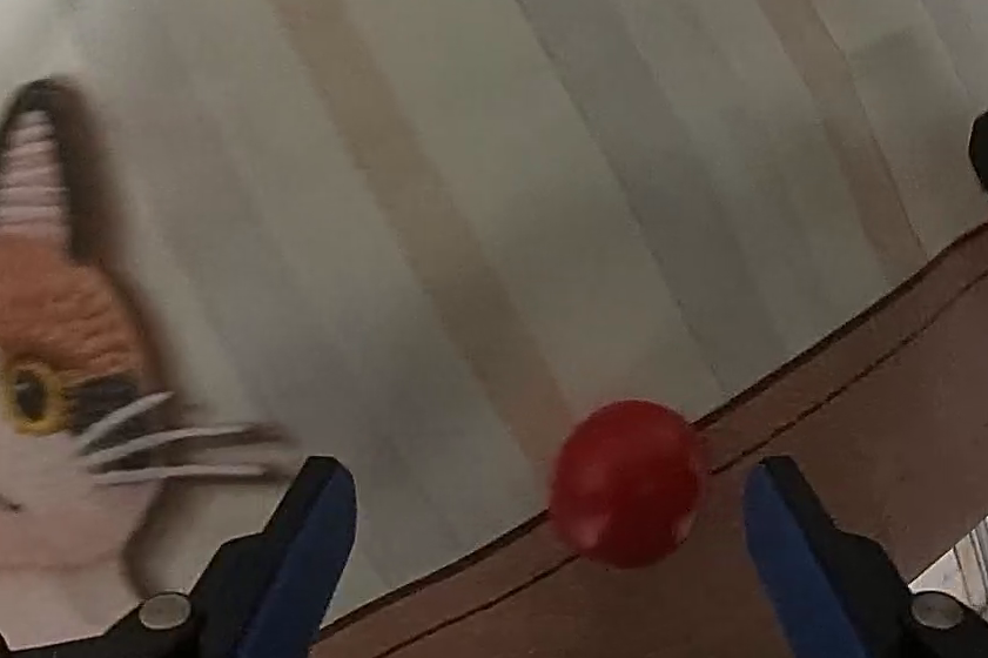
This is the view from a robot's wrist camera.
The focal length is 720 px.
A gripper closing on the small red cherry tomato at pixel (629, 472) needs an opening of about 3 cm.
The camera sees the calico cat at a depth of 12 cm.
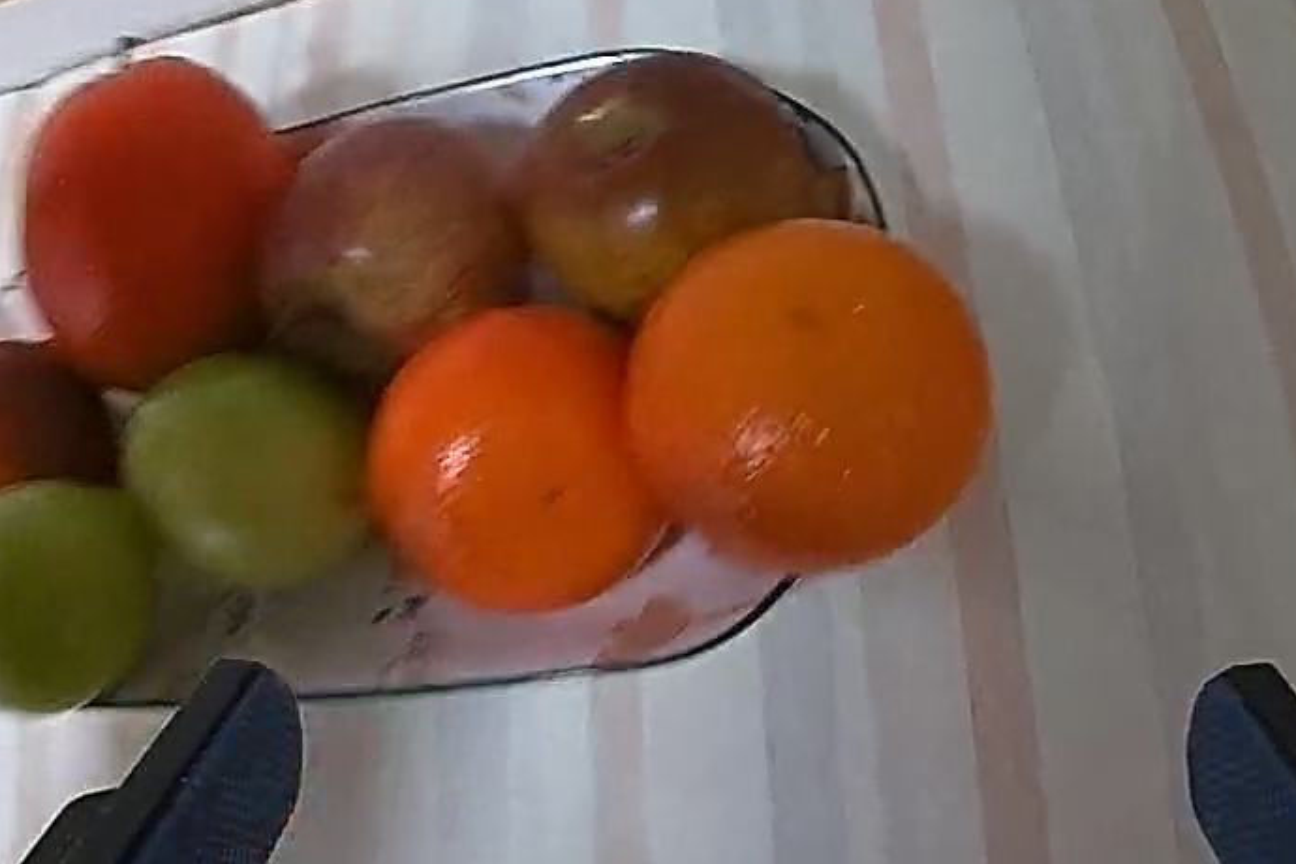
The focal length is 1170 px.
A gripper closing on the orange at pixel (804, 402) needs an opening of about 6 cm.
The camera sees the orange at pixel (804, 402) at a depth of 20 cm.
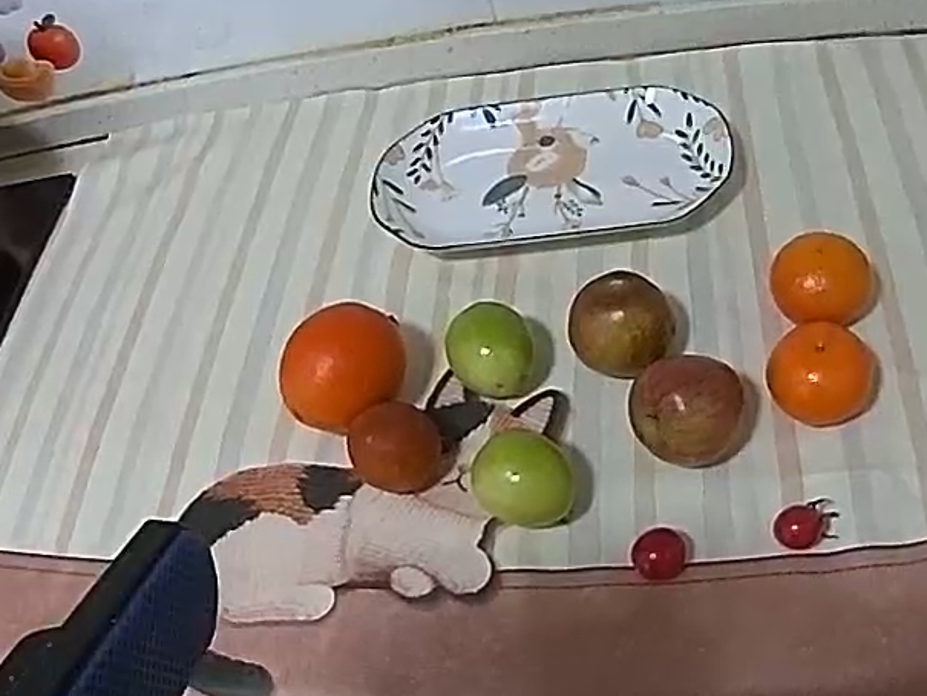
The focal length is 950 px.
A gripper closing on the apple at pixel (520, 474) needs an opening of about 6 cm.
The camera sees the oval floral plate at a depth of 74 cm.
